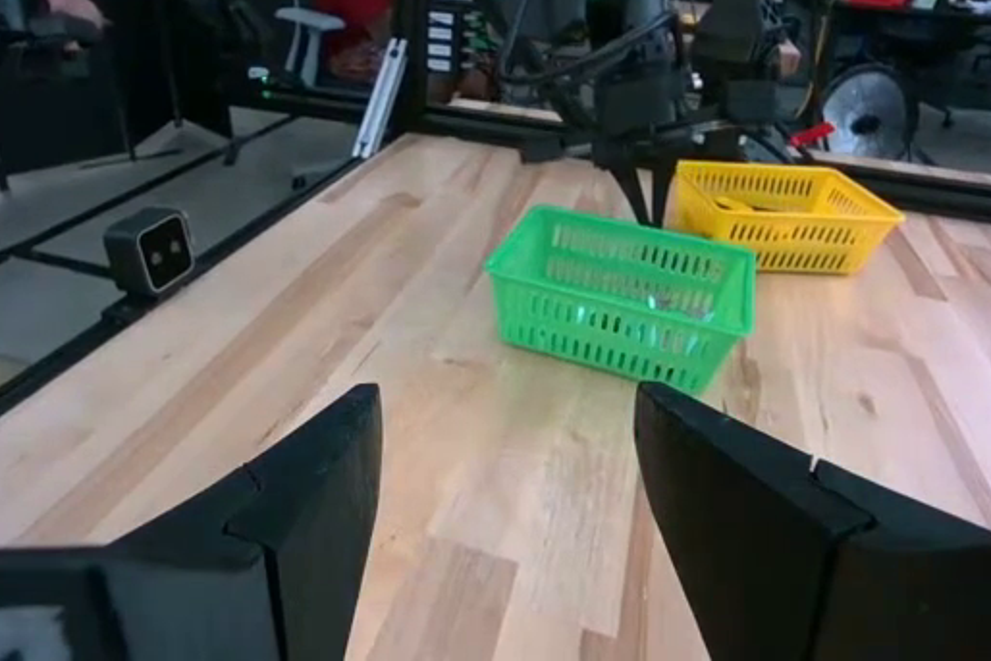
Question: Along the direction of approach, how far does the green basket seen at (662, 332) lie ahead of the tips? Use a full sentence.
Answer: The green basket lies ahead of the gripper tips, along the gripper axis, by 225 mm.

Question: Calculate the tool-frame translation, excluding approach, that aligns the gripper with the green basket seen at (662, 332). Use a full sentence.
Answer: To center the green basket seen at (662, 332) on the tool axis, the gripper moves 98 mm right and 75 mm down.

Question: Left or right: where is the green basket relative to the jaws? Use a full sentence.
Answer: To grasp the green basket, the jaws have to slide right.

